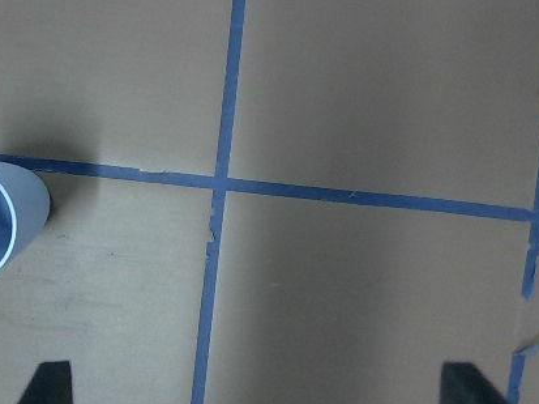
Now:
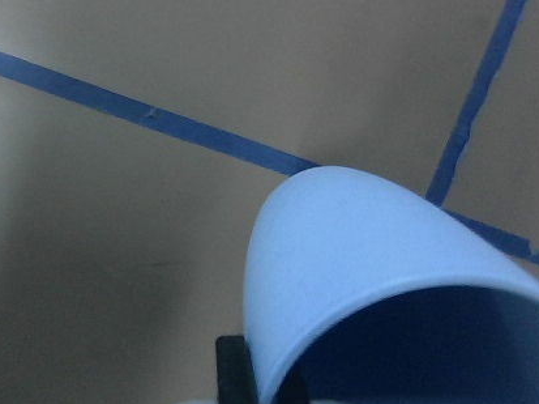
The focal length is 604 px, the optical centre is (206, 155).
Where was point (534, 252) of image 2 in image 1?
out of view
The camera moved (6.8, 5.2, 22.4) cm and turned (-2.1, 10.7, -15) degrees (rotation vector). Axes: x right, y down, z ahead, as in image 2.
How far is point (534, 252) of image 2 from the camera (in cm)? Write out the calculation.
In image 1: out of view, so can't triangulate
Depth ≈ 27.9 cm
